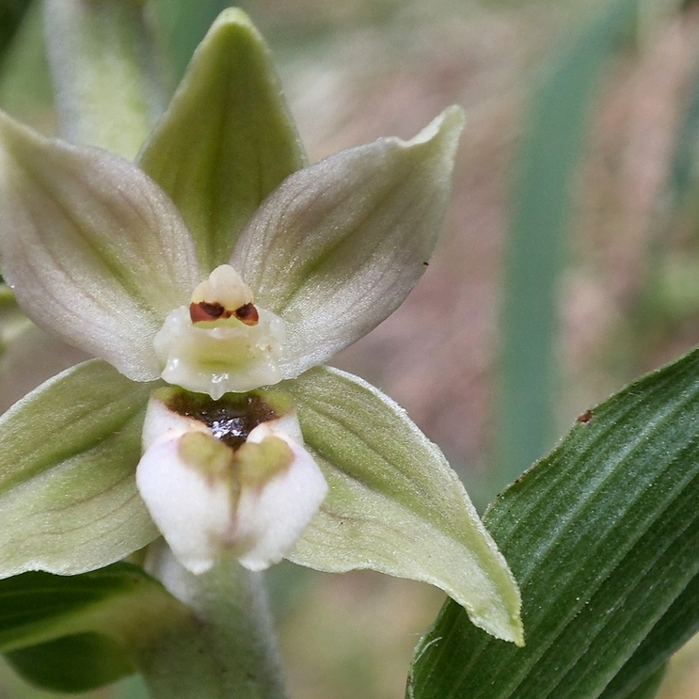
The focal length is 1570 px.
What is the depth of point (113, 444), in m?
0.05
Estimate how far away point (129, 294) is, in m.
0.05
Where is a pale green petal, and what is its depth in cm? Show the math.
Location: (396, 501)
Edges: (292, 381), (518, 643)
Size in pixels = √((518 - 292)² + (643 - 381)²) = 346 px
Real size ≈ 1.1 cm
Distance from the camera = focal length × real size / size in pixels = 1570 × 1.1 / 346 = 5.0 cm
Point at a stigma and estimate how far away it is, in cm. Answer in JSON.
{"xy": [220, 339], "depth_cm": 5.0}
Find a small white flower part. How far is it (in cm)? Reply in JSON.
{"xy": [227, 484], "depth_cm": 4.7}
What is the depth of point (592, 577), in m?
0.05
